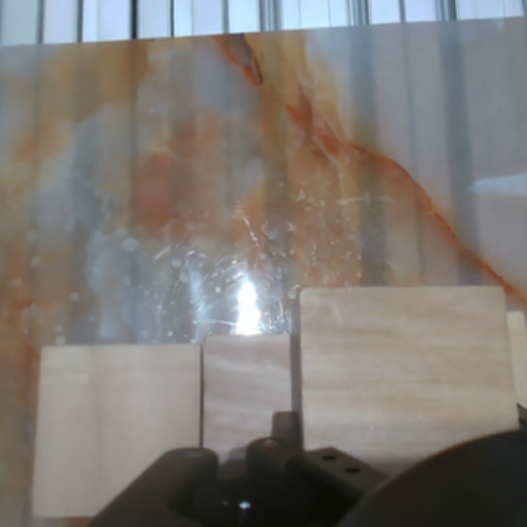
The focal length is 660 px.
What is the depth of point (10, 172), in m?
0.315
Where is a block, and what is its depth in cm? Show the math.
Location: (117, 390)
Edge pixels: (37, 431), (199, 431)
Span in the image = 199 - 37 = 162 px
Real span ~ 5.8 cm
Depth = focal length * real span / span in the image = 660 * 5.8 / 162 = 23.6 cm
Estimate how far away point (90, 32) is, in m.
0.331
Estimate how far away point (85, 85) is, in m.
0.324
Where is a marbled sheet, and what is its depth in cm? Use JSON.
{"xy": [78, 192], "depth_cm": 31.4}
